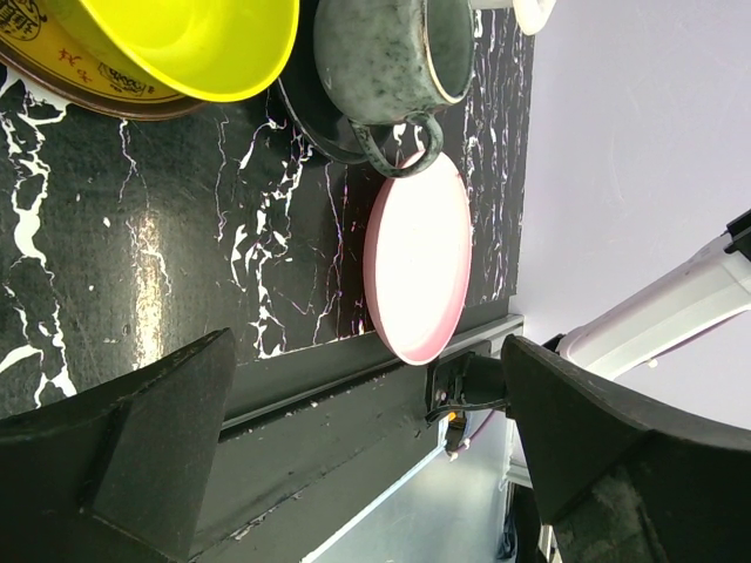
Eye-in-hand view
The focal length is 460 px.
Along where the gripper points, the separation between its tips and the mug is 18cm.
